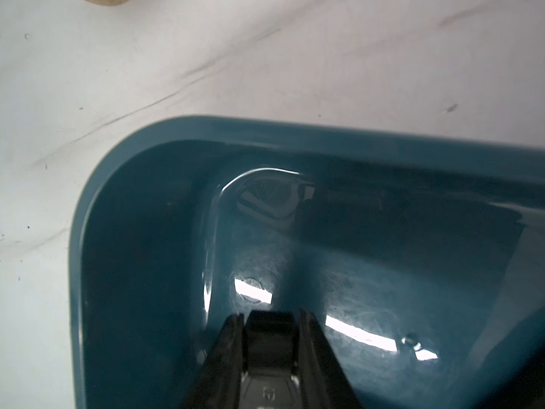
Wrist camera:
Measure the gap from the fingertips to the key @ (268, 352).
8 mm

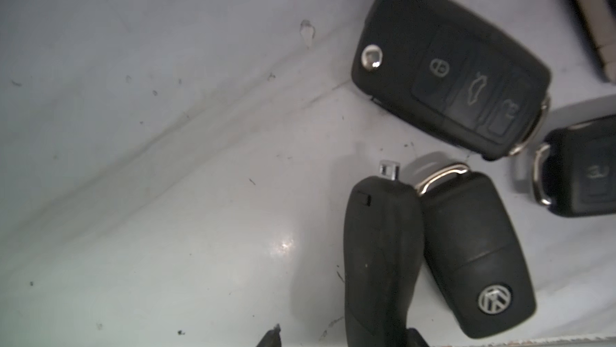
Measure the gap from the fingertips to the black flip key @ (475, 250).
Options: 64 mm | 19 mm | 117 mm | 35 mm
64 mm

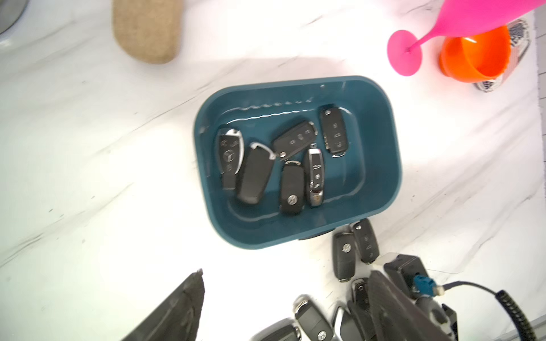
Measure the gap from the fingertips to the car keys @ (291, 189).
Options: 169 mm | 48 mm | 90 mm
169 mm

